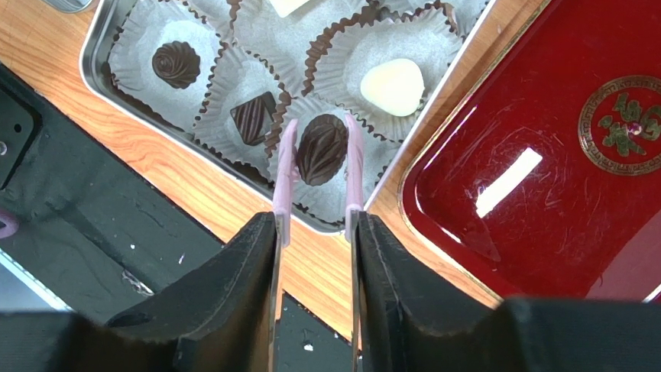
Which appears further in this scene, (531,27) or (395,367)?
(531,27)

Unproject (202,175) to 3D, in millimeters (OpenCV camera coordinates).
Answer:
(-87, -7, 330)

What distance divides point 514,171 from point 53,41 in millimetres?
316

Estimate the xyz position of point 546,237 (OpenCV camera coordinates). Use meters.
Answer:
(0.127, 0.030, 0.294)

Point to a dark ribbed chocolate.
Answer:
[322, 147]

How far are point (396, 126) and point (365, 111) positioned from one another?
0.063 feet

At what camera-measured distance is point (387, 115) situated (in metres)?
0.277

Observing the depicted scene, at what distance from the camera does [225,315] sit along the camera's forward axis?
75mm

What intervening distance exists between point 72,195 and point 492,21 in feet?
0.994

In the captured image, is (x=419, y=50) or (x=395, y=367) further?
(x=419, y=50)

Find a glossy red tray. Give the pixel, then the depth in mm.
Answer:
[635, 124], 274 mm

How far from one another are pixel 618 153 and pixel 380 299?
250 mm

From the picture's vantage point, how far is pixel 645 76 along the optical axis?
0.883 ft

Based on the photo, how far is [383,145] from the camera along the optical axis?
273mm

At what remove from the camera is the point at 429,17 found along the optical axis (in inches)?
10.13

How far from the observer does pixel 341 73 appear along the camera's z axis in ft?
0.901

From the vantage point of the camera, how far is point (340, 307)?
32.9cm

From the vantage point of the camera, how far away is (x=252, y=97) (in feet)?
0.979

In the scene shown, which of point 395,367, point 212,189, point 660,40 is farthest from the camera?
point 212,189
